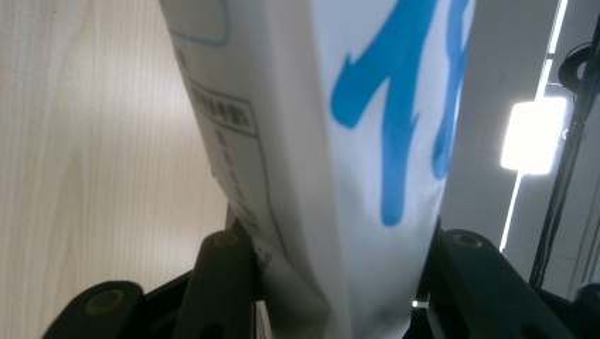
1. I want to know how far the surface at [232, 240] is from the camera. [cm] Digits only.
7.6
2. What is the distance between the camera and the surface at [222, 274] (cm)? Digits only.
6.5
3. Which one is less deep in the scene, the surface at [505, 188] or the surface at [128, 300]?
surface at [128, 300]
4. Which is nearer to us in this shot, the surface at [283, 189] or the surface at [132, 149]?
surface at [283, 189]
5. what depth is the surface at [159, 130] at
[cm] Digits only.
25.9
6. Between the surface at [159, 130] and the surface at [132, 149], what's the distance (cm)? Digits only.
3.8
